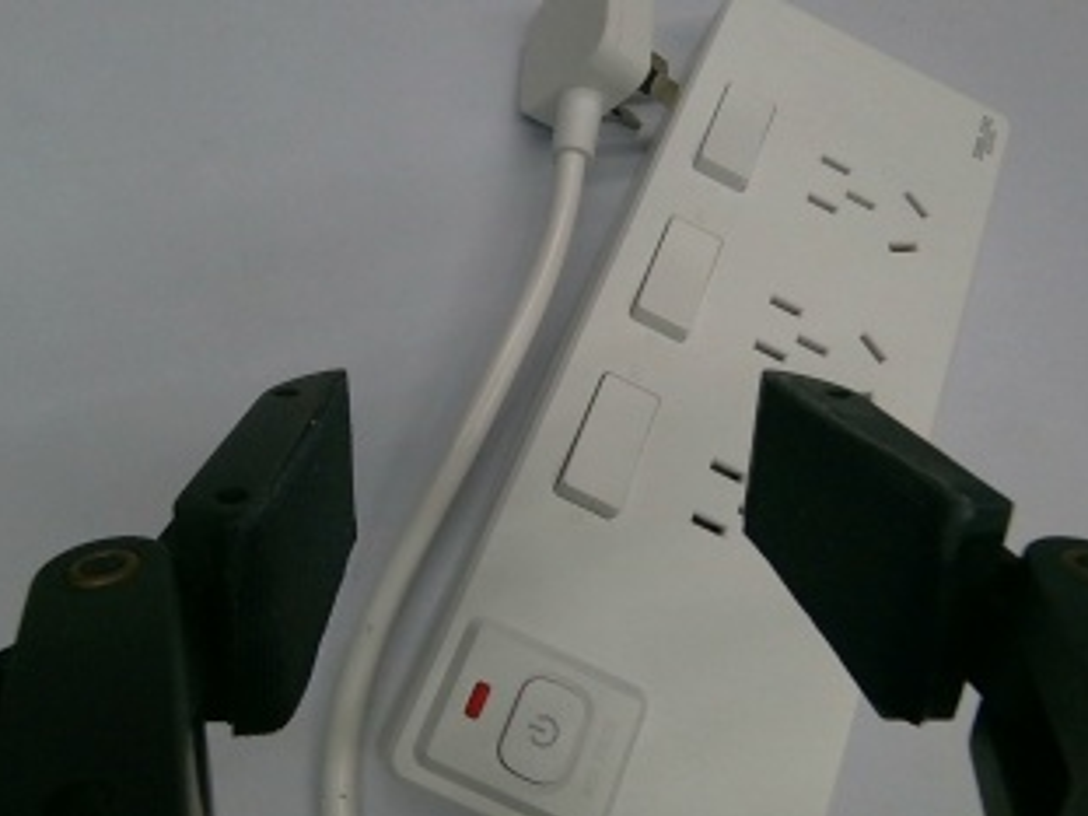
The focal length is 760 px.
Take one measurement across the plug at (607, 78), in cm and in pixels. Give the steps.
Physical size ≈ 3.8 cm
Opposite edges: (523, 78), (669, 78)
Size in the image = 669 - 523 = 146 px
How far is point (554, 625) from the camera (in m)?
0.15
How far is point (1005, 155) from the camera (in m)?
0.23
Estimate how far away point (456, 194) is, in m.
0.20
